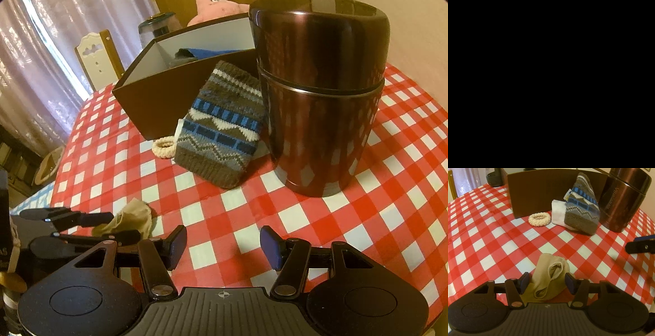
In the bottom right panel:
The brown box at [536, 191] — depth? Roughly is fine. Roughly 20 centimeters from the viewpoint.
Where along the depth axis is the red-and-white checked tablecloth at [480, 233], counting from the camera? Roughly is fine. I'd say 21 centimeters.
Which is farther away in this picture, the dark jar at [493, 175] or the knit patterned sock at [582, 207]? That's the dark jar.
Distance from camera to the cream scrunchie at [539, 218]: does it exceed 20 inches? No.
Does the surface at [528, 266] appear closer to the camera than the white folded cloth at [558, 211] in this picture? Yes.
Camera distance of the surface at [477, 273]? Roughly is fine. About 16 centimeters.
